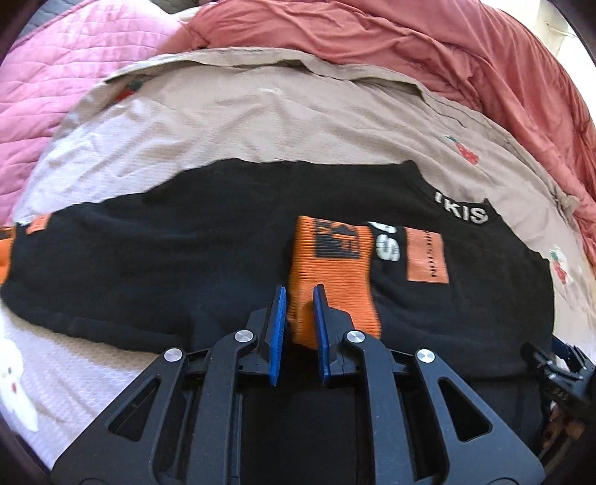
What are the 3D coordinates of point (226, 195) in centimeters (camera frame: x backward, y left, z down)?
(-16.3, 5.3, -3.2)

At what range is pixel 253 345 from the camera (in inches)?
2.87

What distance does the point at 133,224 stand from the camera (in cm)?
14.8

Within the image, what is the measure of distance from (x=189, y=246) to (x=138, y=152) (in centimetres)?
15.4

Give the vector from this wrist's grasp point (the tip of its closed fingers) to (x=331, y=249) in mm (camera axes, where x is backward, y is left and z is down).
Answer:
(-12, -22, -28)

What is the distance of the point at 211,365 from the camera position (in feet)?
0.195

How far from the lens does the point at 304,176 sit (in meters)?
0.185

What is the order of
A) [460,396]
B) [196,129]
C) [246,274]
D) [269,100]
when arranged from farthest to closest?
[269,100]
[196,129]
[246,274]
[460,396]

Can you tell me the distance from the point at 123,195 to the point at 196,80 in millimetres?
226

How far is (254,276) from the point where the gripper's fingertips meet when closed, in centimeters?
2.9

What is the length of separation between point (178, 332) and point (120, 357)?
0.053 meters

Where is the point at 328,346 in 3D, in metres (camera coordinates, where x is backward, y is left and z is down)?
(-0.075, -0.011, 0.038)

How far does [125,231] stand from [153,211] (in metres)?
0.029

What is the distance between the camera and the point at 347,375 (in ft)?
0.207

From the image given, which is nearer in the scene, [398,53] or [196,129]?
[196,129]

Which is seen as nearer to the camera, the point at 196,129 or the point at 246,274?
the point at 246,274

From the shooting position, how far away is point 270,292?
0.132 m

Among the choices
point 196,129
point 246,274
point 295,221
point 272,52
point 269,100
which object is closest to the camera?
point 246,274

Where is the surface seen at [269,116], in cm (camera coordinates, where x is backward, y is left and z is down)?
(-24.1, 3.3, -14.2)

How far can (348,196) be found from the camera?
181mm

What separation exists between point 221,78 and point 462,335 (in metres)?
0.437

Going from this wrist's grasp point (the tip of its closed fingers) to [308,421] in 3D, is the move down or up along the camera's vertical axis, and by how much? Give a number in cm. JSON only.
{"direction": "down", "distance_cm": 6.4}

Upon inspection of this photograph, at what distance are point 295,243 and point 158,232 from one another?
100 millimetres

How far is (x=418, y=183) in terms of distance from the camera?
0.204 metres

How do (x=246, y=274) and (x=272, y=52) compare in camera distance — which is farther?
(x=272, y=52)

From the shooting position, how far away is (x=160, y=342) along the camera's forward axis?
0.346ft

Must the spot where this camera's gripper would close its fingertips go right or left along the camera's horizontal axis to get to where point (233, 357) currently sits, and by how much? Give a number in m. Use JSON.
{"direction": "left", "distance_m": 0.020}
